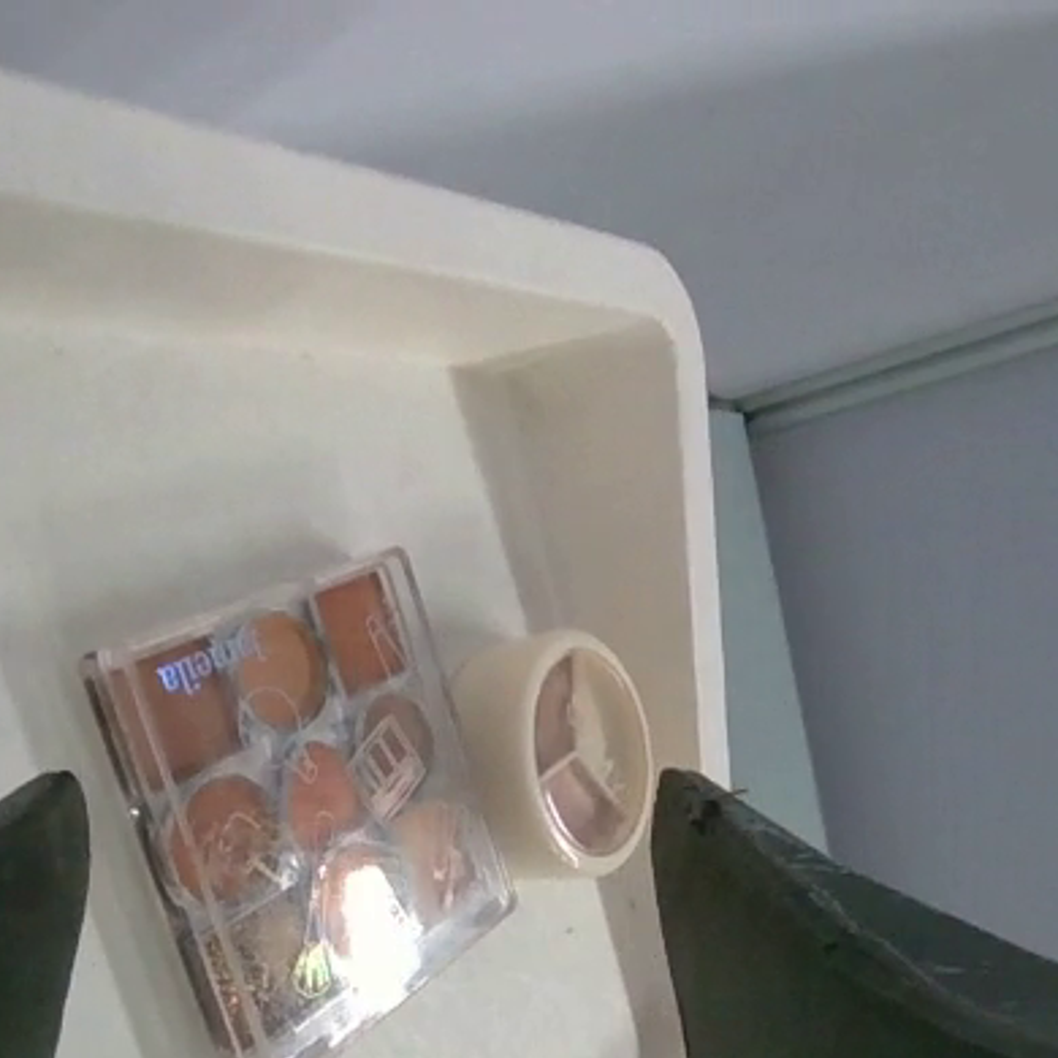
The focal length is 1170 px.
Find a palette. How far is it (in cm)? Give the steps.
Location: (283, 733)
Opposite edges: (241, 604), (380, 1015)
Span in pixels = sqrt((380 - 241)^2 + (1015 - 604)^2) = 434 px
Physical span: about 7.0 cm
Distance from the camera = focal length * physical span / span in pixels = 1170 * 7.0 / 434 = 18.9 cm
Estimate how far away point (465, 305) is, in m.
0.207
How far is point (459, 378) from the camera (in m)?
0.247
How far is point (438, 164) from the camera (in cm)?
40.5
